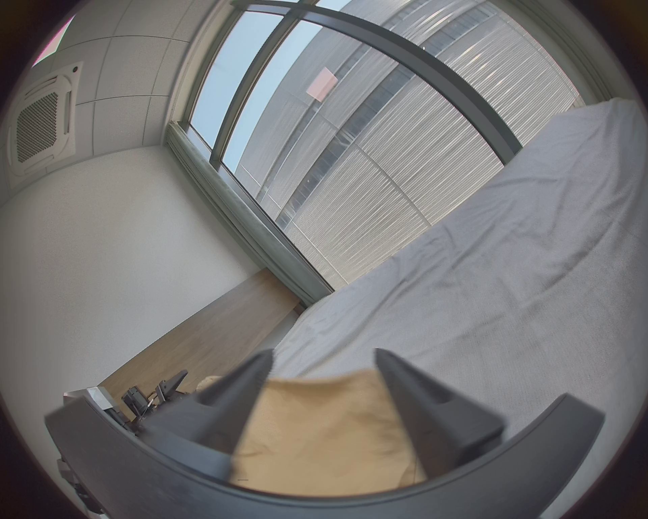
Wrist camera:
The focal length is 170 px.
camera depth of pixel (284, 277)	1.31 meters.
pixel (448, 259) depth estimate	0.40 meters.
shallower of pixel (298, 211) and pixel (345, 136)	Pixel (345, 136).
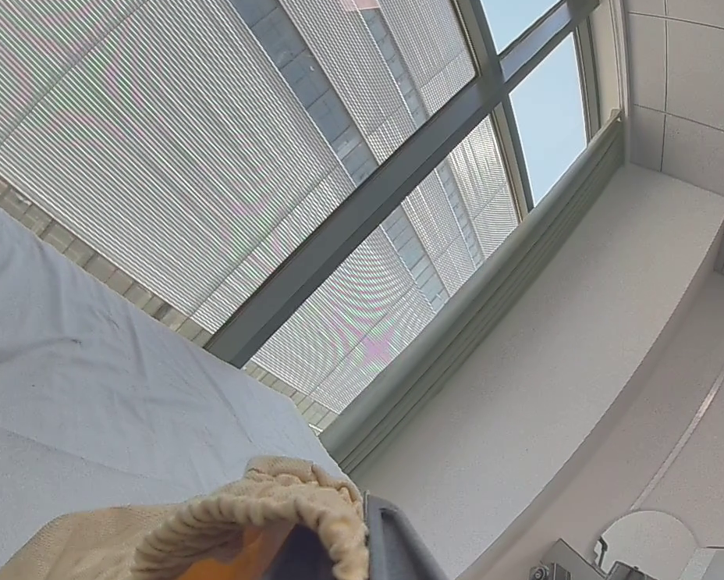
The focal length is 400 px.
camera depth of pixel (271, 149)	1.29 meters.
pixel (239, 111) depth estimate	1.16 meters.
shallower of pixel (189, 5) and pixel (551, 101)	Pixel (189, 5).
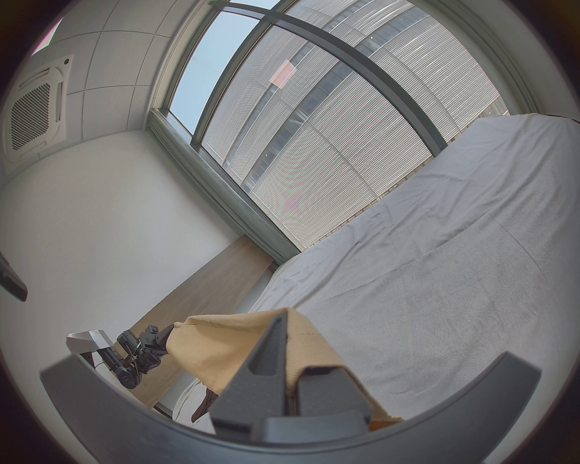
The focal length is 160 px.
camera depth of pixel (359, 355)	0.26 meters.
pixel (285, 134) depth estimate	1.12 meters.
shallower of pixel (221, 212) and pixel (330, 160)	Pixel (330, 160).
